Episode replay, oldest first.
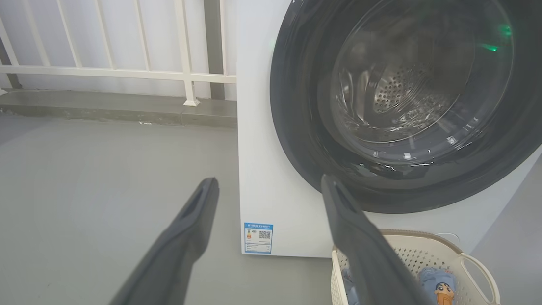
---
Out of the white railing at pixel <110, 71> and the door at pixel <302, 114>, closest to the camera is the door.
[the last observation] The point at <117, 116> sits 126 centimeters from the camera.
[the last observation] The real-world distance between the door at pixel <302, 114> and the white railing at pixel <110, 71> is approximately 125 centimeters.
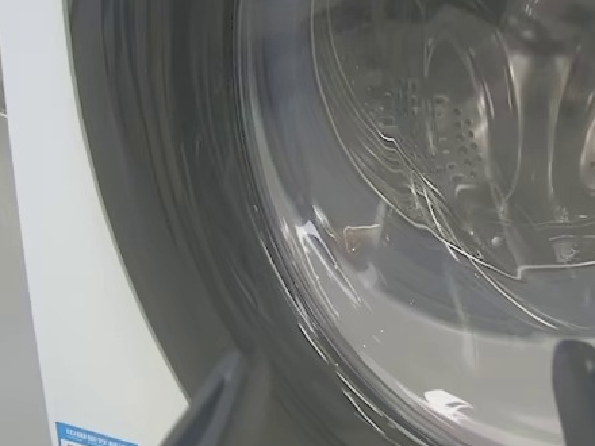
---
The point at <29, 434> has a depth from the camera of 70 centimeters.
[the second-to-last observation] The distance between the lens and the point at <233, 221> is 72 centimeters.
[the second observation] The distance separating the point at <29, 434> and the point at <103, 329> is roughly 29 centimeters.
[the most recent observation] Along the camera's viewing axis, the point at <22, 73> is 41 centimeters out.
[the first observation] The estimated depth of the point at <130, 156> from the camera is 102 centimeters.
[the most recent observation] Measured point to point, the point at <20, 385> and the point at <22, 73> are 46 centimeters apart.
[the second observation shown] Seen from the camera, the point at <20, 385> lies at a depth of 76 centimeters.
